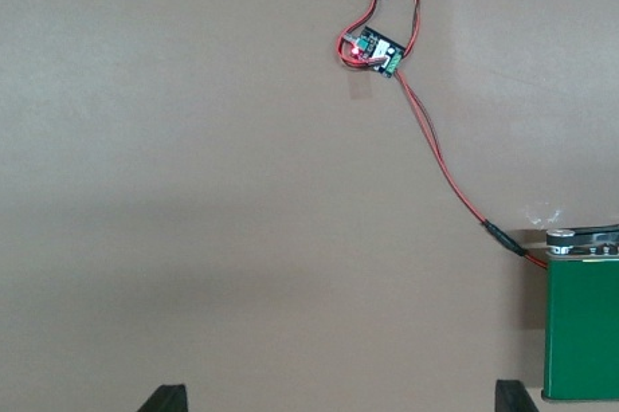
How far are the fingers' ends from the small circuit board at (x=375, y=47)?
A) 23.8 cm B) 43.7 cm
B)

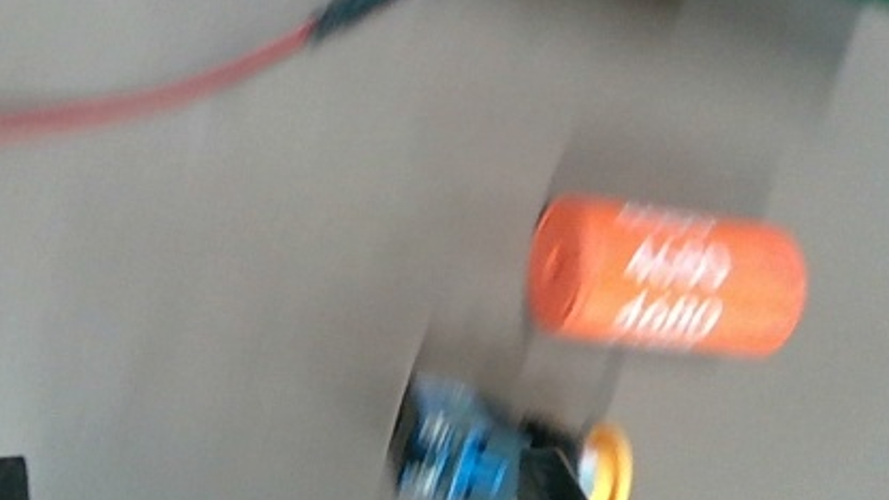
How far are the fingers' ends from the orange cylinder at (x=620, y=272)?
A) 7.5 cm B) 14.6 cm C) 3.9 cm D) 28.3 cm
B)

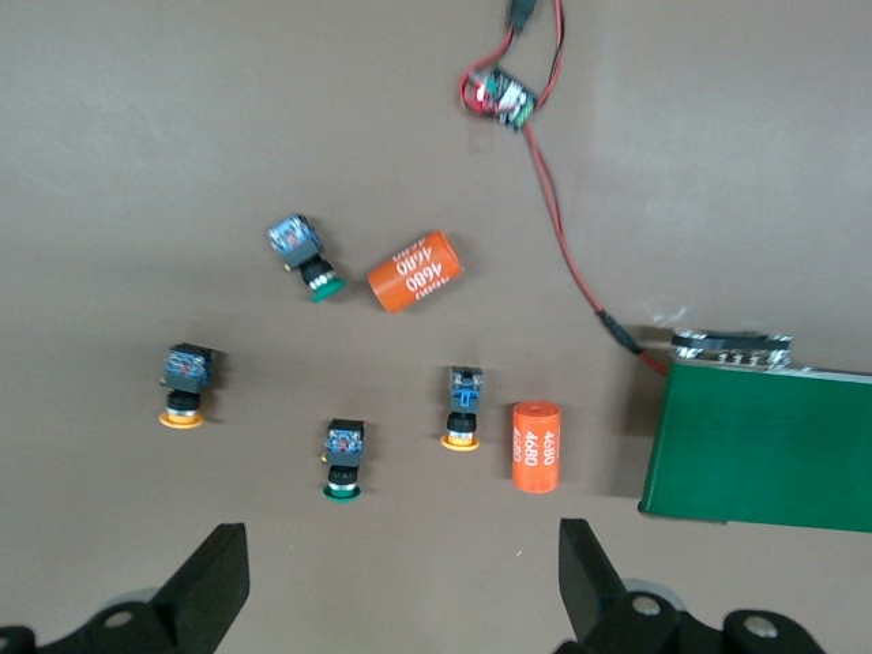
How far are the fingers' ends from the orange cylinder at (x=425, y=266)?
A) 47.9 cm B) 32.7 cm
B)

